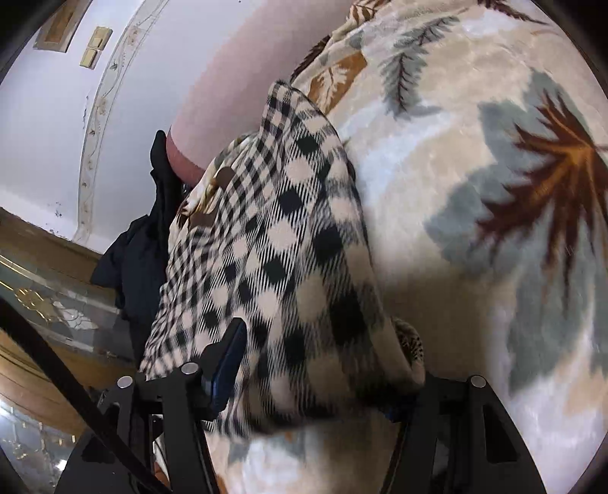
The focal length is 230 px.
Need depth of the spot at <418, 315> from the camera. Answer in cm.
10.1

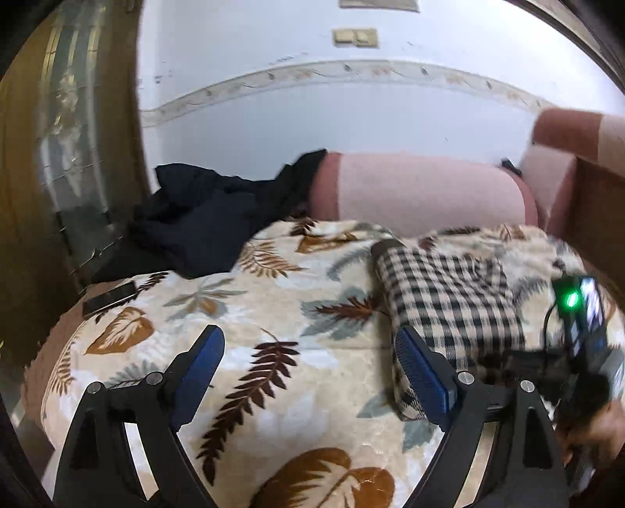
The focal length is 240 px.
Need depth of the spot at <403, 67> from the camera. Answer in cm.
63.6

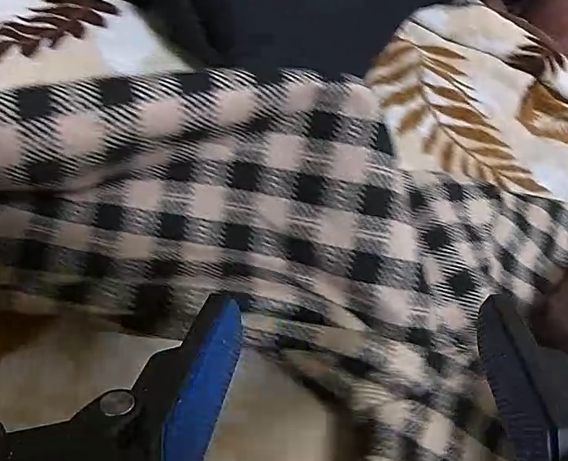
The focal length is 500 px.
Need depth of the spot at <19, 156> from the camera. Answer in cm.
14.6

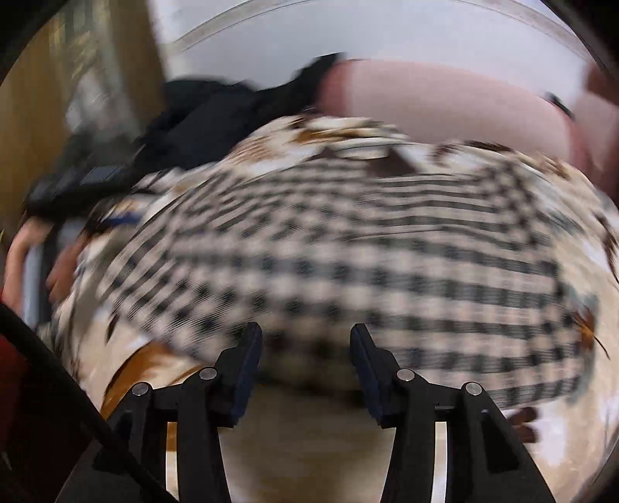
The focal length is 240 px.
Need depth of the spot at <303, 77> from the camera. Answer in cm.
54.0

